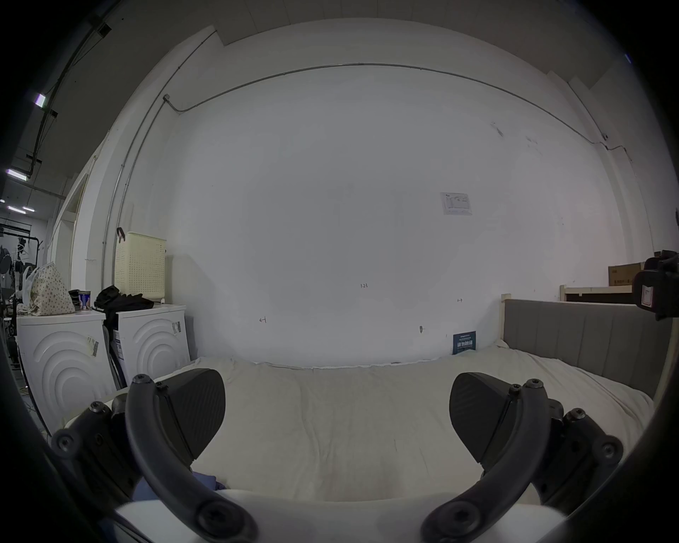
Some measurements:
The camera is separated from the spot at pixel x=436, y=251 by 45.5 inches.
Looking through the camera, the spot at pixel x=231, y=251 is about 49.2 inches away.
Judging by eye, the spot at pixel x=366, y=145 is 48.5 inches from the camera.
In this image, the depth of the spot at pixel x=462, y=334 is roughly 43.4 inches.
In camera coordinates, the spot at pixel x=471, y=186 has a depth of 45.9 inches.
In this image, the depth of the spot at pixel x=231, y=296 is roughly 48.5 inches.
The Euclidean distance from the spot at pixel x=231, y=296 to the spot at pixel x=436, y=251 measures 53.8 inches.
From the lens, the spot at pixel x=322, y=276 is about 46.9 inches away.
